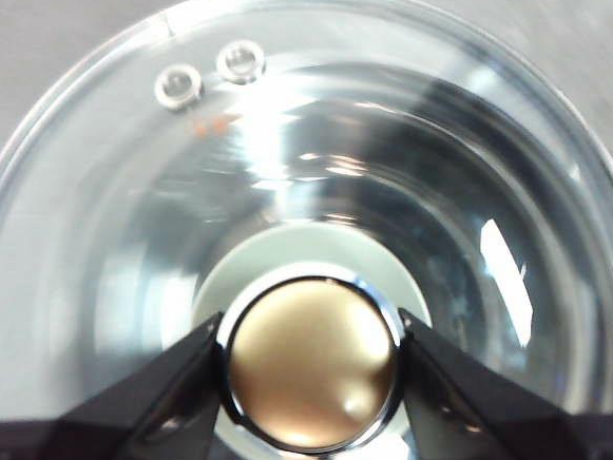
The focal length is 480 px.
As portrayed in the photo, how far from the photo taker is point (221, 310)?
148mm

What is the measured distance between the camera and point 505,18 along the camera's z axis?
15.18 inches

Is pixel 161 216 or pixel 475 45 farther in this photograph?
pixel 475 45

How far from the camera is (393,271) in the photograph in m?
0.16

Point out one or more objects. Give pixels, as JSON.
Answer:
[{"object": "lid", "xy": [408, 187]}]

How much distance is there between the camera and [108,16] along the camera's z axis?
0.40m

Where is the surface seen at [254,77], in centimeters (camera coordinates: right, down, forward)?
(-2.1, -6.2, 19.5)

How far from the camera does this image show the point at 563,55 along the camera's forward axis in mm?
377

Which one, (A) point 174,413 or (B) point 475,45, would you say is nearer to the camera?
(A) point 174,413

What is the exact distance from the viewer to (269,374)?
118 millimetres

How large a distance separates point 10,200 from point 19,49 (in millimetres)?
279

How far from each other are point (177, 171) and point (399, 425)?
129mm

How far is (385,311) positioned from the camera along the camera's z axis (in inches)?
4.73

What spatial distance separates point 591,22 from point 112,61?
370mm

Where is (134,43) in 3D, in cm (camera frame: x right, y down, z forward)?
(-7.3, -7.9, 20.5)

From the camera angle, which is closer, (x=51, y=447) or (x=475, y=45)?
(x=51, y=447)

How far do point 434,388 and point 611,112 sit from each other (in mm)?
353

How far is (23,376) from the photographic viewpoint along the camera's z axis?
0.615 feet
